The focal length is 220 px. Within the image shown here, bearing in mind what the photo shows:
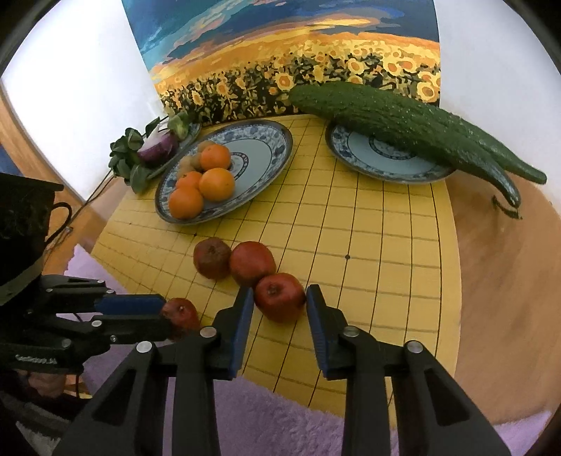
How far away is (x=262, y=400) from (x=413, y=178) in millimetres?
201

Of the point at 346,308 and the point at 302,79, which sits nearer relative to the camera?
the point at 346,308

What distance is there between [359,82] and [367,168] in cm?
14.8

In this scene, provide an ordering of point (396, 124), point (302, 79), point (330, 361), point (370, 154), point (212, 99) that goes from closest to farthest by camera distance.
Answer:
point (330, 361) → point (396, 124) → point (370, 154) → point (302, 79) → point (212, 99)

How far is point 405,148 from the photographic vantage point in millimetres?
184

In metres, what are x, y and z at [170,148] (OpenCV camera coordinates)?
(-0.168, -0.131, 0.277)

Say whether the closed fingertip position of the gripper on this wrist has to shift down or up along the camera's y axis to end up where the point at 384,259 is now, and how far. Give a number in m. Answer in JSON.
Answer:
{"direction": "up", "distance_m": 0.020}

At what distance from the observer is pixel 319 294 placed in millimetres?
108

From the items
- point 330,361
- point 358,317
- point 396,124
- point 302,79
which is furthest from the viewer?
point 302,79

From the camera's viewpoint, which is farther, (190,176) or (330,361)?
(190,176)

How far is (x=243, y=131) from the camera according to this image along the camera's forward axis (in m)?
0.271

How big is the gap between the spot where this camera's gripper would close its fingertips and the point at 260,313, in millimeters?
26

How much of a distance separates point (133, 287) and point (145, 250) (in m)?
0.046

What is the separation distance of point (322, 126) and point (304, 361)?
10.14 inches

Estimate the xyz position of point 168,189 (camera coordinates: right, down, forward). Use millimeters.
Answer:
(-143, -58, 244)

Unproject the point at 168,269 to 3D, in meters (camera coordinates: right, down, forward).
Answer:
(-0.109, 0.033, 0.186)

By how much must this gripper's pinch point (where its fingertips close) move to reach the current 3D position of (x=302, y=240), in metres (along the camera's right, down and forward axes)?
(0.015, -0.032, 0.036)

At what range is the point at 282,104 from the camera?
0.286 m

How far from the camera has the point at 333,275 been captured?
143mm

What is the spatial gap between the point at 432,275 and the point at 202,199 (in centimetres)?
20.2

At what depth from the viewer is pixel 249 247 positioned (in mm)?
137

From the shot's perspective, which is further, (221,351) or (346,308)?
(346,308)

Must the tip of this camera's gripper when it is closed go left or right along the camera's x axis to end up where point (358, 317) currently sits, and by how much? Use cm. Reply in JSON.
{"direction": "right", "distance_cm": 4.7}

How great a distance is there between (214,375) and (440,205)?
7.64 inches

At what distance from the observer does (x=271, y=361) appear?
0.397ft

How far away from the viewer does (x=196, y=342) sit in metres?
0.070

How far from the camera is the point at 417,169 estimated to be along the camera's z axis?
0.165m
